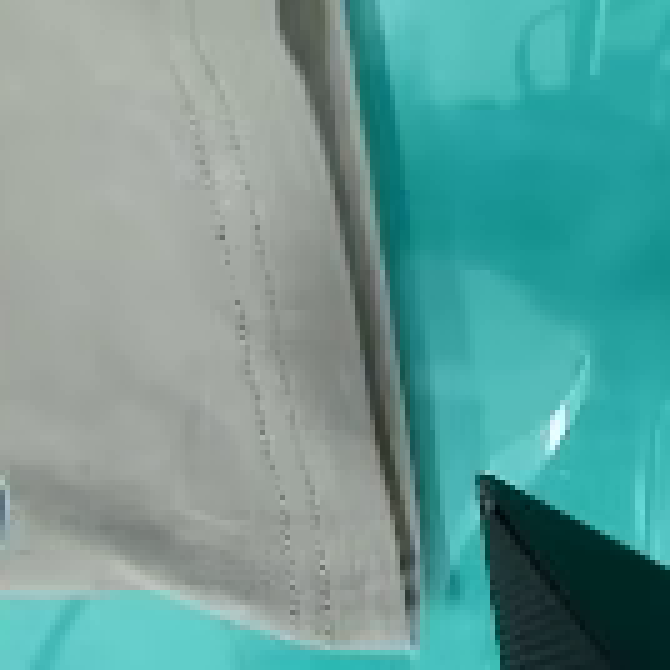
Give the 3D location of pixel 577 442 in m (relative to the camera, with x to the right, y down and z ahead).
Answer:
(0.042, 0.019, 0.210)

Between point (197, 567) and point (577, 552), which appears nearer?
point (577, 552)

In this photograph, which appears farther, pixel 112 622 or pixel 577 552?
pixel 112 622

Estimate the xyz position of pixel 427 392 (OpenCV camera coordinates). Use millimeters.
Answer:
(16, 10, 211)

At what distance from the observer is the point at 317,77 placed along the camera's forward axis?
0.19 m

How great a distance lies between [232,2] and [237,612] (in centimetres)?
12.3

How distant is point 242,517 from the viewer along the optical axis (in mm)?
229

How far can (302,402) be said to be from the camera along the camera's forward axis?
0.709 feet

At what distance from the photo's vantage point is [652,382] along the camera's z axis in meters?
0.20

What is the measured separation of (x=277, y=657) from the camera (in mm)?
241

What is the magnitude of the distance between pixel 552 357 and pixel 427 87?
52 millimetres

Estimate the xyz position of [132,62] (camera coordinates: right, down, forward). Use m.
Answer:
(-0.034, -0.047, 0.194)

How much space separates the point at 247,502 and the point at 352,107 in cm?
8.2

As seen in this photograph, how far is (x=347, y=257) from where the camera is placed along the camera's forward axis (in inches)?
7.97

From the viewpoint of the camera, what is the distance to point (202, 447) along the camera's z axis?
22.4 cm

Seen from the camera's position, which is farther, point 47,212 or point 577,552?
point 47,212

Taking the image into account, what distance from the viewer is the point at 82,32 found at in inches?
7.60

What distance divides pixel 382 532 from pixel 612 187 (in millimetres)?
78

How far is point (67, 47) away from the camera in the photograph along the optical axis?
194 mm

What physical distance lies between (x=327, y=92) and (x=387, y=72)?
0.01m

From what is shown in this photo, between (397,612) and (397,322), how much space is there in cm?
6.2
